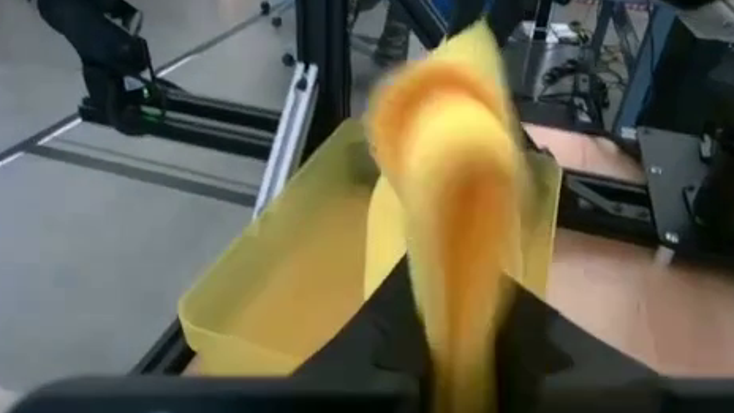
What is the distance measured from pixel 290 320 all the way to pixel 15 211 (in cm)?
170.9

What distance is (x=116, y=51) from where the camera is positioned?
1.642 ft

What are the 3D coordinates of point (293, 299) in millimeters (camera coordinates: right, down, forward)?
(-51, 65, 363)

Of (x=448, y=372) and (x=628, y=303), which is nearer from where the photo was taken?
(x=448, y=372)

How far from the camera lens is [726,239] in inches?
15.59

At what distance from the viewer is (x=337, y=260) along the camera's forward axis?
395 mm

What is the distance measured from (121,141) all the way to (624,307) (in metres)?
2.075

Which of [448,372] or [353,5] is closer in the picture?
[448,372]

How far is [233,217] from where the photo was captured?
5.554 ft

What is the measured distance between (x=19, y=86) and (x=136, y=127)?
2384mm

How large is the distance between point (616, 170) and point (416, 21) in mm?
260

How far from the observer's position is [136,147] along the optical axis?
79.86 inches

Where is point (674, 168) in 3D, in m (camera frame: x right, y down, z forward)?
(0.296, -0.036, 0.476)

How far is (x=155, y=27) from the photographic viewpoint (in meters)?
3.006

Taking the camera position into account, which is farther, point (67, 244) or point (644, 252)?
point (67, 244)

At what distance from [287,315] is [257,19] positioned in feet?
10.668

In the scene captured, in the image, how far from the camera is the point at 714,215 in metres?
0.399

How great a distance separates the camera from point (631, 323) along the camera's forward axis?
0.354m

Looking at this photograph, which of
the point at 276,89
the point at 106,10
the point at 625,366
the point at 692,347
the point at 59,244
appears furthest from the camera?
the point at 276,89

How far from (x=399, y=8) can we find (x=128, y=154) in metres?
1.840

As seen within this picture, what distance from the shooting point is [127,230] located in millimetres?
1625

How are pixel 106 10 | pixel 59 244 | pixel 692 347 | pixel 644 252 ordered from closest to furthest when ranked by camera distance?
1. pixel 692 347
2. pixel 644 252
3. pixel 106 10
4. pixel 59 244

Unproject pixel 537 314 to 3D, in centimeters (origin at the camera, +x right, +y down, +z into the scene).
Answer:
(2.5, 1.6, 7.4)
